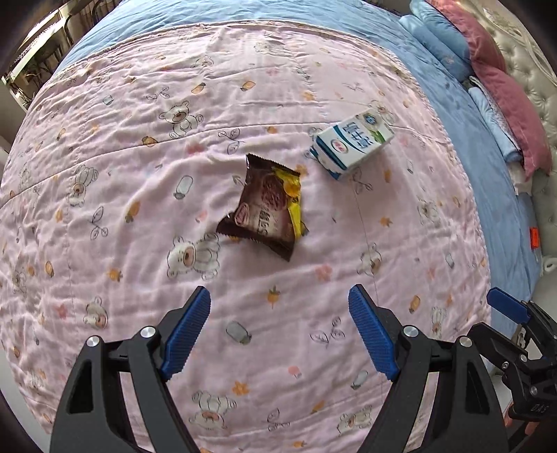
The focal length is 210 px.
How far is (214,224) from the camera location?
20.5 cm

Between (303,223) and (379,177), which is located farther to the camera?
(379,177)

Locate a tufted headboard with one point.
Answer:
(529, 52)

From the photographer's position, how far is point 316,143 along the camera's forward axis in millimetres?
228

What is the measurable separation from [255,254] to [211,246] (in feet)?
0.14

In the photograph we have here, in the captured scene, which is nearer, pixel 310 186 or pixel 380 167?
pixel 310 186

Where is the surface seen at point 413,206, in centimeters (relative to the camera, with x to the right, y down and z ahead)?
(19.2, -3.8, 26.1)

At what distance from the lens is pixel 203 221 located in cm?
20.3

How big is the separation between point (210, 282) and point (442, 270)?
31.8cm

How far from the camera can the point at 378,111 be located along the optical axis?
29.1cm

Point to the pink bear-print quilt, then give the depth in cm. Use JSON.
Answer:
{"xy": [122, 209], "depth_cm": 18.5}

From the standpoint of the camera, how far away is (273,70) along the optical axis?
26.8cm

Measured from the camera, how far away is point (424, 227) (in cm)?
25.7

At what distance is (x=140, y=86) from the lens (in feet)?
0.70

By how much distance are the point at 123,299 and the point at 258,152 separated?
0.22 m

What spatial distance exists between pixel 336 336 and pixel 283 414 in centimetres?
11.2

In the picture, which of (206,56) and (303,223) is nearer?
(303,223)

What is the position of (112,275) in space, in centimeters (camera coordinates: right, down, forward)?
(-17.2, 4.4, 16.9)

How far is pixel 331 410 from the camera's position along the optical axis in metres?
0.19
